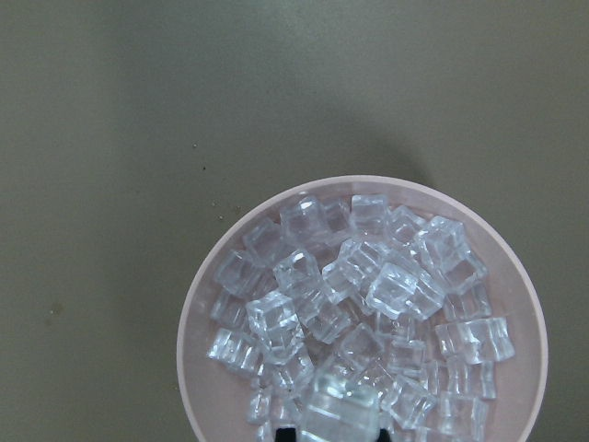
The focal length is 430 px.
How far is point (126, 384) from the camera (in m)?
0.337
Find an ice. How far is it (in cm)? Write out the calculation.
Pixel: (272, 318)
Endpoints: (263, 298), (290, 357)
Apparent size = sqrt((290 - 263)^2 + (357 - 298)^2) = 65 px
Actual size: about 4.4 cm
Distance = focal length * actual size / apparent size = 430 * 4.4 / 65 = 29.1 cm
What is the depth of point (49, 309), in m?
0.336
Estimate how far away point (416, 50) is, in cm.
31.0
